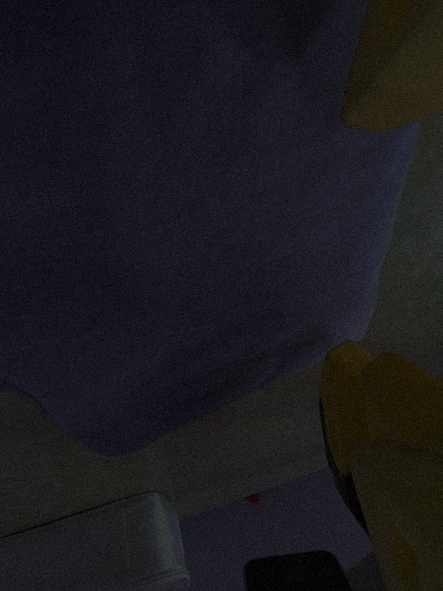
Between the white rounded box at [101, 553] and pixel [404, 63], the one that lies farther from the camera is the white rounded box at [101, 553].
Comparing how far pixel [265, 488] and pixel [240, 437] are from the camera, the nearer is pixel [240, 437].
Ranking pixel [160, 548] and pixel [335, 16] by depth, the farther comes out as pixel [160, 548].
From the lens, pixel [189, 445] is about 14.5 in away.
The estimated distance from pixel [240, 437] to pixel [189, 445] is 2.4 in.
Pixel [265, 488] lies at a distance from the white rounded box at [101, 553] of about 12.2 in.
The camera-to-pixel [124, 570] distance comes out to 15.3 in.
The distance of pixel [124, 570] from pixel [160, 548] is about 1.7 in.
